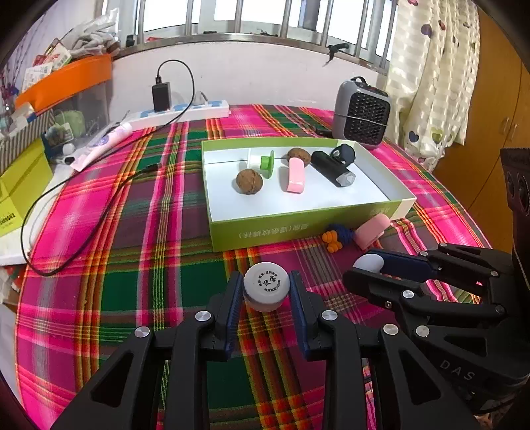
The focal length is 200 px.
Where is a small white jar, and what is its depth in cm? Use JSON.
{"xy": [267, 287], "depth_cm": 10.8}
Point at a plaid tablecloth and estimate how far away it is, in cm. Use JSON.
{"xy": [132, 291], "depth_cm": 13.2}
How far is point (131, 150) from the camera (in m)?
0.277
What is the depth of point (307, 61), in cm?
47.0
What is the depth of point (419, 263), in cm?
10.8
